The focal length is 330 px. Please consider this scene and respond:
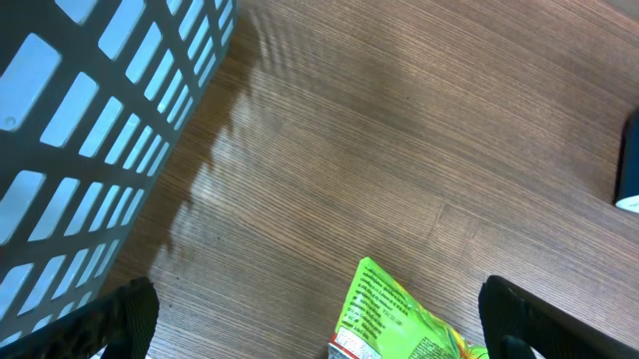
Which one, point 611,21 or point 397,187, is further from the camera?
point 611,21

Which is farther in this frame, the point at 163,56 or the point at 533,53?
the point at 533,53

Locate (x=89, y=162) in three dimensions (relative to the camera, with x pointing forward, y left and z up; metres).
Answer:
(0.137, 0.099, 0.008)

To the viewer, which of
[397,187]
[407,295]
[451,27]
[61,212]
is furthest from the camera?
[451,27]

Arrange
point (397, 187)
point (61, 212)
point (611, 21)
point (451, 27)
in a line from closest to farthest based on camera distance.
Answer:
1. point (61, 212)
2. point (397, 187)
3. point (451, 27)
4. point (611, 21)

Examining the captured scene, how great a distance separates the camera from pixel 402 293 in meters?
0.260

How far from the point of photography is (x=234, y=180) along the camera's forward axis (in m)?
0.278

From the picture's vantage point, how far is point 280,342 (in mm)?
265

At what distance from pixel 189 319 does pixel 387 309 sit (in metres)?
0.159

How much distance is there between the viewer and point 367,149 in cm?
29.6

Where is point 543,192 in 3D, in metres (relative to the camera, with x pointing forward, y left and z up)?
(0.310, -0.215, -0.012)

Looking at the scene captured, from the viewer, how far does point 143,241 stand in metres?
0.264

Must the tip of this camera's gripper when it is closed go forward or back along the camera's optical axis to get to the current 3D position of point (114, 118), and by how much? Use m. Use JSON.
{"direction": "forward", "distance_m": 0.045}

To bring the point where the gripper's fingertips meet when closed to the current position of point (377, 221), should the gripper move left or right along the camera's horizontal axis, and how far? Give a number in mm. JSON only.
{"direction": "right", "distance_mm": 51}

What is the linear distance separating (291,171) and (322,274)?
0.093m

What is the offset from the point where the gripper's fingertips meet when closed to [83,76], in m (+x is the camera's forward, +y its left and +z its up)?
(0.015, 0.080, 0.069)

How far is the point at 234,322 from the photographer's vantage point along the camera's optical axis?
26.3 centimetres

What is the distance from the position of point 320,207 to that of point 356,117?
0.090 metres

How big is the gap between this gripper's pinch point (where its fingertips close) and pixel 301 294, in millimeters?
188

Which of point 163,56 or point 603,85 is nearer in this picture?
point 163,56

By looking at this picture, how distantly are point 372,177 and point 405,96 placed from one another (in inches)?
3.35

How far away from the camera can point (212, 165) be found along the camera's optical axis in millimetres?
278

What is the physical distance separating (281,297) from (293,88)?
0.604 ft

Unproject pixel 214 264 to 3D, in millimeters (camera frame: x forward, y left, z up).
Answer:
(268, 88, -70)

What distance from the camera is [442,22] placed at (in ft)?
1.057

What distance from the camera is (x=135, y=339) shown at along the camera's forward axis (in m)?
0.084

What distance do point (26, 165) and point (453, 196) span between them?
0.962 ft
